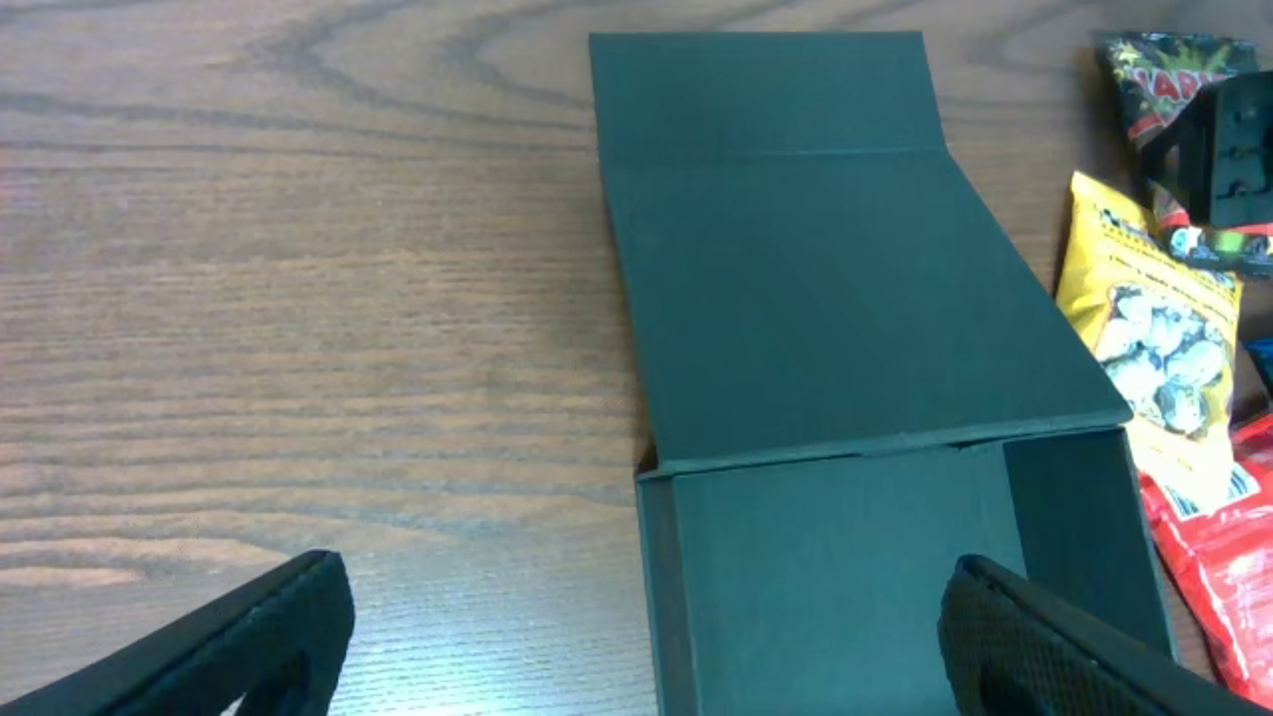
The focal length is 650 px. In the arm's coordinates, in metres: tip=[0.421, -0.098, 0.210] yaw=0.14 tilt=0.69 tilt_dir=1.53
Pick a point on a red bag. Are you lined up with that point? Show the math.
Red bag: pixel (1214, 545)
Spot straight below the gripper: (570, 529)
Offset right in the image ≈ 0.320 m
Offset up in the image ≈ -0.006 m
Image right, in the arm's axes = (cos(yaw), sin(yaw)) = (cos(0.14), sin(0.14)) = (0.990, 0.140)
Image up, in the arm's axes = (-sin(yaw), cos(yaw)) = (-0.140, 0.990)
Move = offset right · image right + offset up · image up = 0.320 · (0.990, 0.140) + (-0.006) · (-0.140, 0.990) = (0.318, 0.039) m
Goal = tip + move = (0.421, -0.098) + (0.318, 0.039) = (0.739, -0.059) m
Length of the move = √(0.318² + 0.039²) = 0.320 m
Lined up (within 0.02 m)? 0.320 ≥ 0.02, so no
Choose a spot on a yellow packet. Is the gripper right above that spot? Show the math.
Yellow packet: pixel (1150, 309)
Spot straight below the gripper: (570, 529)
Offset right in the image ≈ 0.294 m
Offset up in the image ≈ 0.113 m
Image right, in the arm's axes = (cos(yaw), sin(yaw)) = (cos(0.14), sin(0.14)) = (0.990, 0.140)
Image up, in the arm's axes = (-sin(yaw), cos(yaw)) = (-0.140, 0.990)
Move = offset right · image right + offset up · image up = 0.294 · (0.990, 0.140) + 0.113 · (-0.140, 0.990) = (0.275, 0.153) m
Goal = tip + move = (0.421, -0.098) + (0.275, 0.153) = (0.696, 0.055) m
Length of the move = √(0.275² + 0.153²) = 0.315 m
Lined up (within 0.02 m)? 0.315 ≥ 0.02, so no
